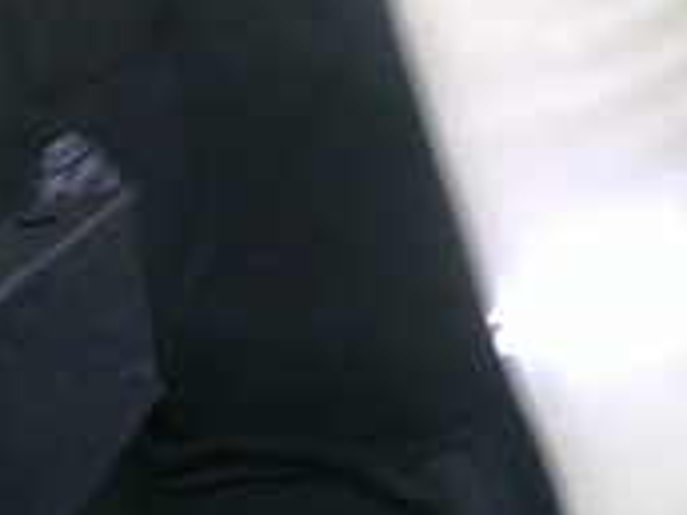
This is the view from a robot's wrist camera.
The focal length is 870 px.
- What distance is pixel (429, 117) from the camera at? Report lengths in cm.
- Around 19.0 cm
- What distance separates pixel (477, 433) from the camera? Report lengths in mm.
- Around 144 mm
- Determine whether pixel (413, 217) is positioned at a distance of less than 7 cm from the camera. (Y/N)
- N
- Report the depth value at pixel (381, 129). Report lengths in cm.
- Around 16.7 cm
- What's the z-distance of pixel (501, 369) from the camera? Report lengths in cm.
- Around 15.1 cm
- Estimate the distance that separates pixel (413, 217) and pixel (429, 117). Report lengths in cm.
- Around 3.7 cm
